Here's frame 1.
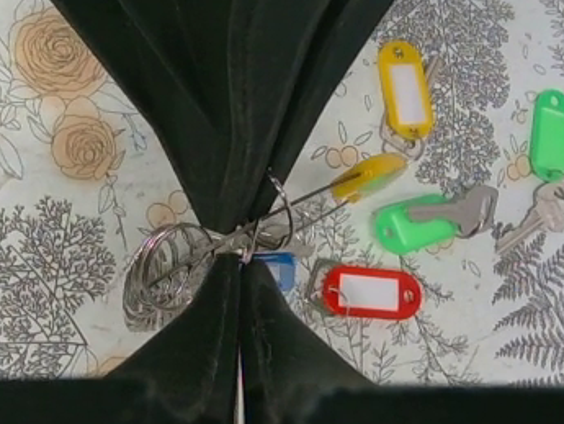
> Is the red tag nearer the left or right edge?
right
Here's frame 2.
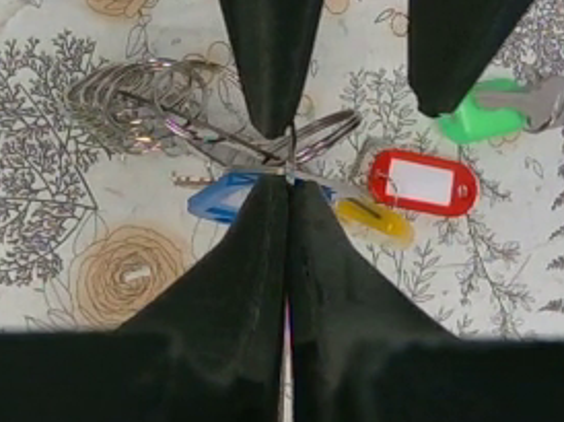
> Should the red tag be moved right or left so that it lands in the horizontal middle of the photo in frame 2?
left
